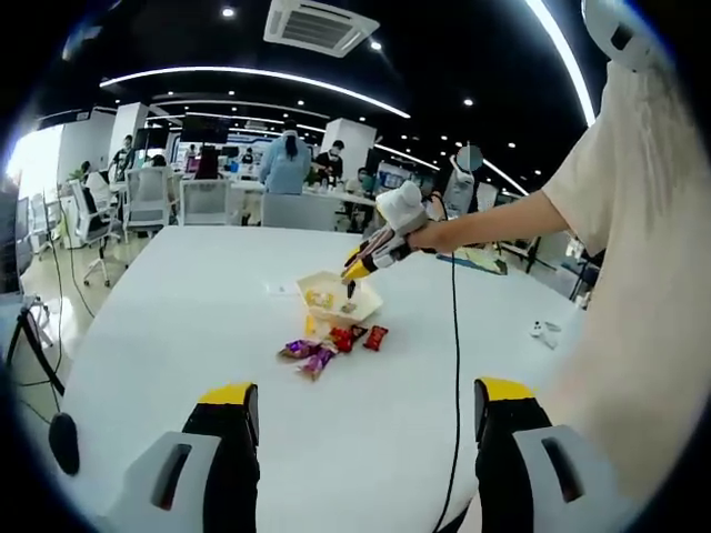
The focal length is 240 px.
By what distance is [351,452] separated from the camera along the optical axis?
0.793ft

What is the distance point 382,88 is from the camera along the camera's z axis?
3201 millimetres

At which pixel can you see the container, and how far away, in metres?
(339, 300), 0.585 metres

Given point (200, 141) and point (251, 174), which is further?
point (251, 174)

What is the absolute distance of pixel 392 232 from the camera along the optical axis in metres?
0.406

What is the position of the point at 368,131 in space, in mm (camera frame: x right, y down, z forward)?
(160, -3525, 5042)

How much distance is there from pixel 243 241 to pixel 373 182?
3585mm

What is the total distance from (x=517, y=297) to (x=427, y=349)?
79.1 centimetres

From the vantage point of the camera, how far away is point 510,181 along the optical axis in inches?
181.77

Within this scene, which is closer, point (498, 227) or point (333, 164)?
point (498, 227)

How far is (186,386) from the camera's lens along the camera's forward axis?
0.810 ft

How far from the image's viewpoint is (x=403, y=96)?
10.993 ft

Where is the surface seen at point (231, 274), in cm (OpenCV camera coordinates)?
(-35.6, 0.0, 57.7)

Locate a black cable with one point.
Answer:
(458, 366)

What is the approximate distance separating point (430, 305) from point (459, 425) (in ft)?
1.360

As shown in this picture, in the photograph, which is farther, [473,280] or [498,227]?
[473,280]

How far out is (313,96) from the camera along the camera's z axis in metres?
4.021

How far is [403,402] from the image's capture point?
13.43 inches

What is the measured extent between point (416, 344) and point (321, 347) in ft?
0.697
